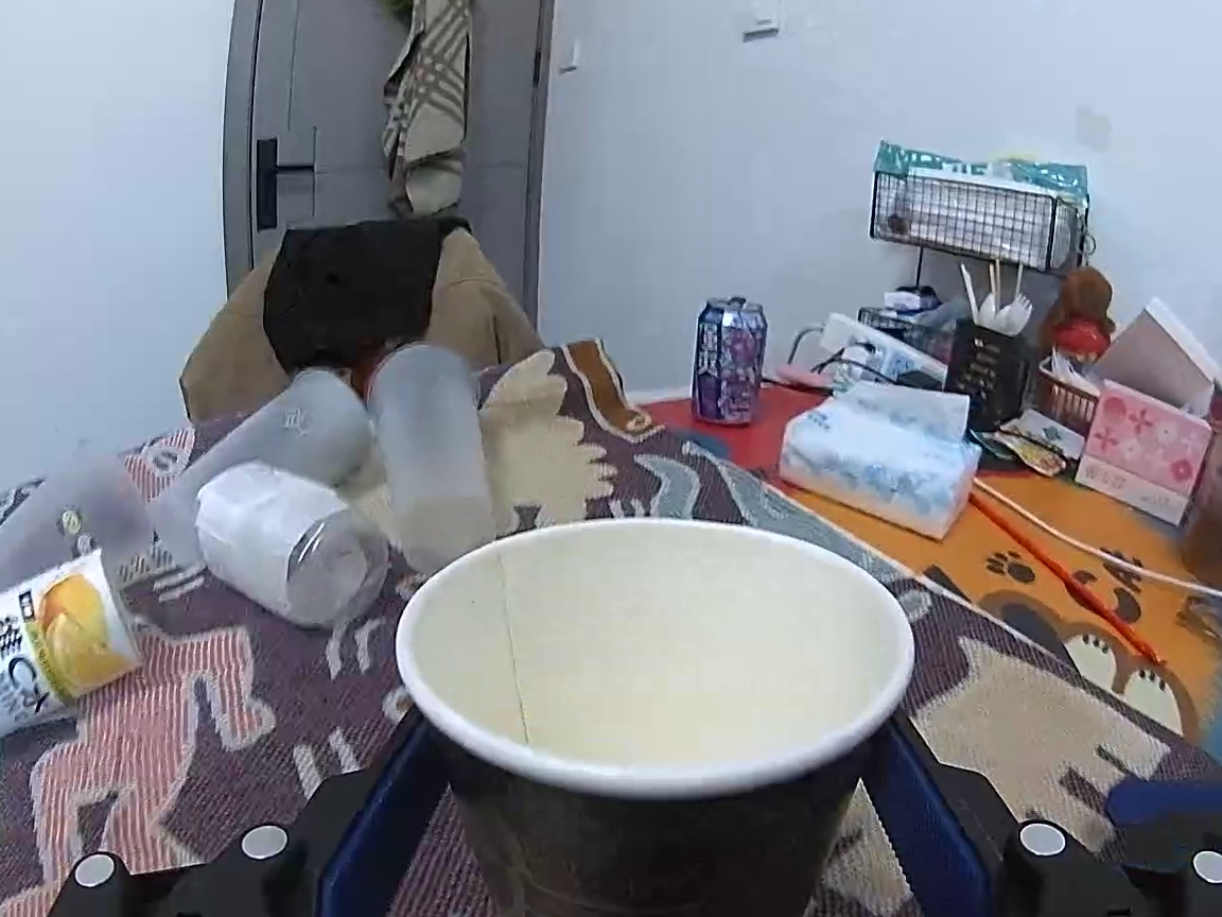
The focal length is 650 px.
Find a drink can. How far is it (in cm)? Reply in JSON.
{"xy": [729, 360], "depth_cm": 57.9}
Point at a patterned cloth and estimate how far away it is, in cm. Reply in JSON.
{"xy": [154, 774], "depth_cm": 20.4}
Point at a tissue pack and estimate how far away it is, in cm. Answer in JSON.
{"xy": [880, 461], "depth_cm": 44.8}
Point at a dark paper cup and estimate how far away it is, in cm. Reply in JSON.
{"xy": [652, 837], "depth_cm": 7.9}
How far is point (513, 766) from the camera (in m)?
0.08
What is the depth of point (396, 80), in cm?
126.0
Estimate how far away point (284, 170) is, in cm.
124.8
